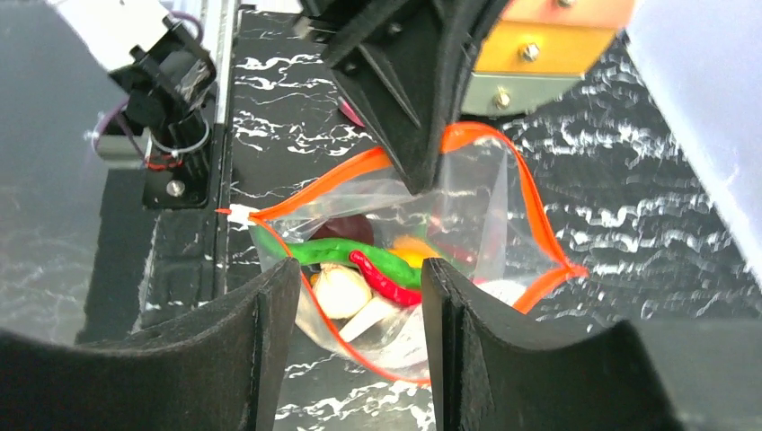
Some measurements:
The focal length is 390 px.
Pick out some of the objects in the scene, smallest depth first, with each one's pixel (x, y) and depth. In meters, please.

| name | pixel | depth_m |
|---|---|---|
| green chili pepper | [329, 250] | 0.218 |
| dark red round vegetable | [357, 227] | 0.227 |
| orange vegetable | [417, 245] | 0.233 |
| orange vegetable | [414, 259] | 0.235 |
| small drawer box | [510, 47] | 0.451 |
| small drawer box | [523, 93] | 0.529 |

